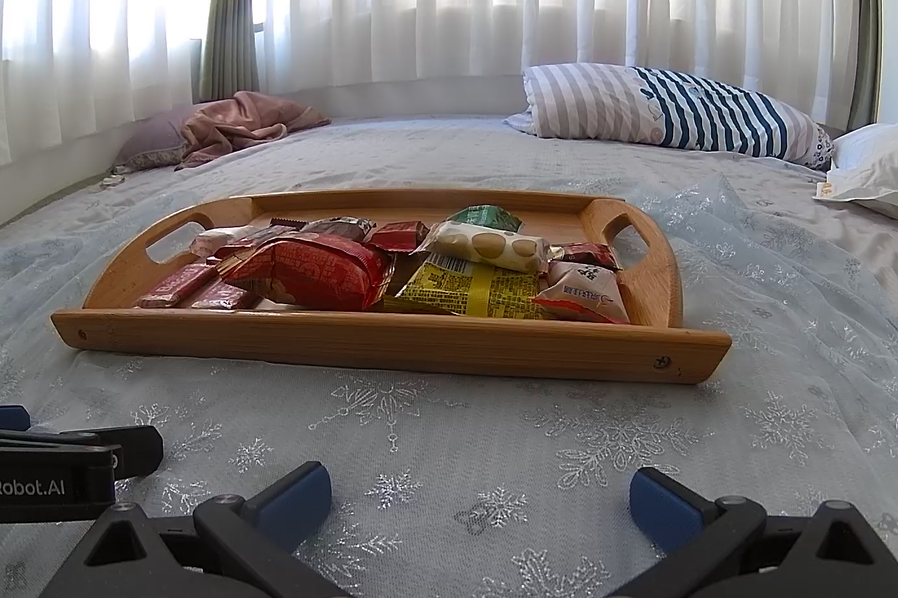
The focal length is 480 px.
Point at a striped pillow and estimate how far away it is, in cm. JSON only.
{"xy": [668, 108], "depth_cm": 103.1}
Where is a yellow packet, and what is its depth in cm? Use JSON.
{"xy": [474, 288], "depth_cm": 23.3}
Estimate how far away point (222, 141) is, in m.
0.94
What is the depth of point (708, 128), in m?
1.04
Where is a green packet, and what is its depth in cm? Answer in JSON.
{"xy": [492, 213], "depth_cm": 30.3}
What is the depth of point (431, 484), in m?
0.15
